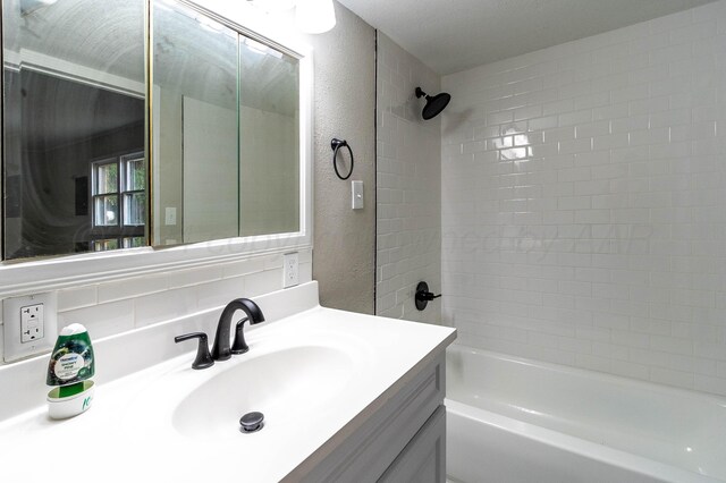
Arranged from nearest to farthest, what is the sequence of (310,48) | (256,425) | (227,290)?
(256,425)
(227,290)
(310,48)

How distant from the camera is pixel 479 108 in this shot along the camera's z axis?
7.67 ft

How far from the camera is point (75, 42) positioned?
782 mm

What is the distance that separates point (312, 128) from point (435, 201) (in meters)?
1.27

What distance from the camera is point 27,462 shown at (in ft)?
1.83

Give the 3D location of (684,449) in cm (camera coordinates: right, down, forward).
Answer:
(153, 99, 167)

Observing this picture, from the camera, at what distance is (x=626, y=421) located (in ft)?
5.92

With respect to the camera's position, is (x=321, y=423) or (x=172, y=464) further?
(x=321, y=423)

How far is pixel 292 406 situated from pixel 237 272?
0.45 m

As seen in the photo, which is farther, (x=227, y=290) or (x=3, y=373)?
(x=227, y=290)

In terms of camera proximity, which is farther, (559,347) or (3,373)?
(559,347)

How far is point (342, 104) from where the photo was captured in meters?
1.59

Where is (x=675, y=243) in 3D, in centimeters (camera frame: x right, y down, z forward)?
(161, 1, 181)

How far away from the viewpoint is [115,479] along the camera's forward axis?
0.50 meters

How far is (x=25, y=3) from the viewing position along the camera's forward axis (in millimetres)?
712

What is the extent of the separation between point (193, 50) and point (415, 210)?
150 cm

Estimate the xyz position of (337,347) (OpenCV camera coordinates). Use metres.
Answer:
(-0.08, 0.31, 1.03)

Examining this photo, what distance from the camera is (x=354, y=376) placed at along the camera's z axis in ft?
2.68

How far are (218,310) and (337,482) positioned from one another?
0.61m

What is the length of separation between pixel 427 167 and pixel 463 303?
982 millimetres

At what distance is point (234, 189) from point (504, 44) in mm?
1817

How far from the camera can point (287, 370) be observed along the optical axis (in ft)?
3.39

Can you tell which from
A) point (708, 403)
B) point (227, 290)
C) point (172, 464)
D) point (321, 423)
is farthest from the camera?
point (708, 403)
